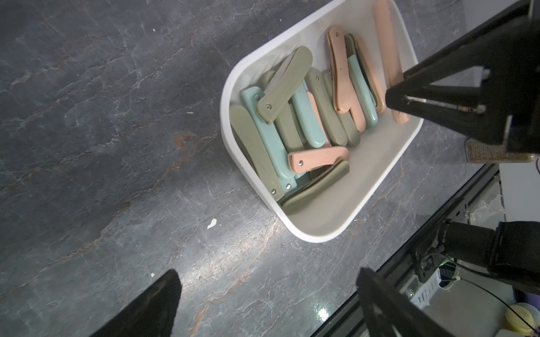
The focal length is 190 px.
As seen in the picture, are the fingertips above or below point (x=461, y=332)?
Above.
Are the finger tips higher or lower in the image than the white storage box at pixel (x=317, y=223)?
Lower.
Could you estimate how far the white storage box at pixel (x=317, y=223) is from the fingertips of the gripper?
10.4 cm.
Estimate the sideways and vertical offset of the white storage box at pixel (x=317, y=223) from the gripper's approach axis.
Right 5.0 cm, down 4.1 cm.
